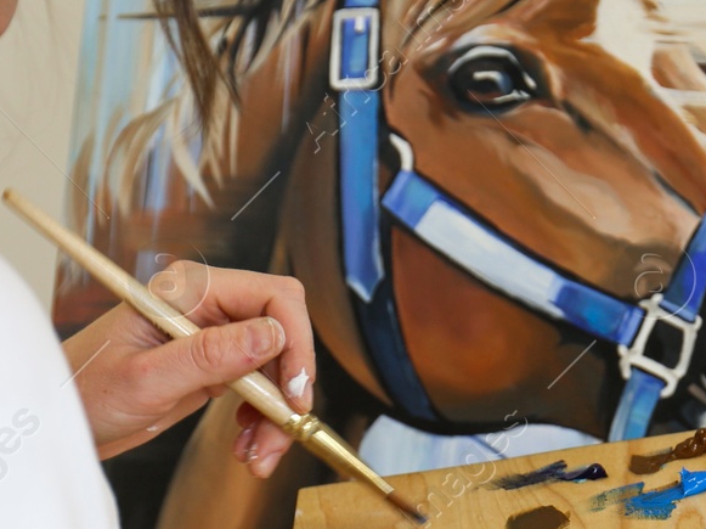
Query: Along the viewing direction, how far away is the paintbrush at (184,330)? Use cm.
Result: 92.7
